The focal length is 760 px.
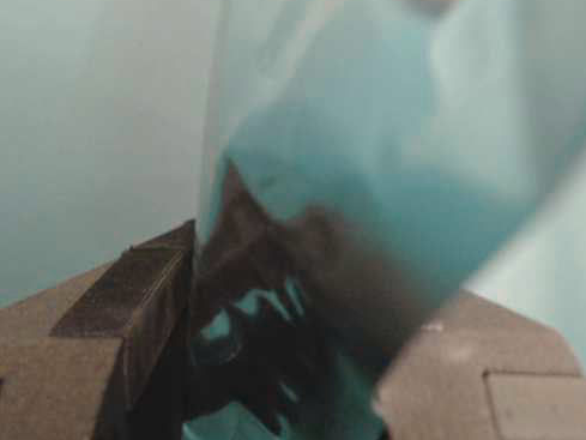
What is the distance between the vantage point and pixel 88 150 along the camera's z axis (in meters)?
0.207

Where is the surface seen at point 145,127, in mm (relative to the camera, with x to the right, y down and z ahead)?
(-41, -26, 213)

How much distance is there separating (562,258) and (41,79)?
16.0 cm

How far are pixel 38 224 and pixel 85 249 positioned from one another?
14mm

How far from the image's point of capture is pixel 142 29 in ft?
0.725

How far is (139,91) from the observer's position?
21.5 cm

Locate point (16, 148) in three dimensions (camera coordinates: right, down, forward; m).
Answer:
(-0.075, -0.019, 0.203)

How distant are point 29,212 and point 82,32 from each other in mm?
55

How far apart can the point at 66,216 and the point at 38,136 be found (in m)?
0.024

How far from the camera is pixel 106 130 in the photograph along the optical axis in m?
0.210

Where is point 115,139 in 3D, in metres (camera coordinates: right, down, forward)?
(-0.049, -0.022, 0.210)

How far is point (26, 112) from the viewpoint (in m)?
0.207

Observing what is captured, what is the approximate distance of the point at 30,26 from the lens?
0.704ft

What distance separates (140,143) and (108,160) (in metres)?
0.010

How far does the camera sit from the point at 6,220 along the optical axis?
0.649 feet

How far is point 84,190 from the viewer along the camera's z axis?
204mm

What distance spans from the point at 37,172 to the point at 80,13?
0.164 ft

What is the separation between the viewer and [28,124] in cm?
20.6
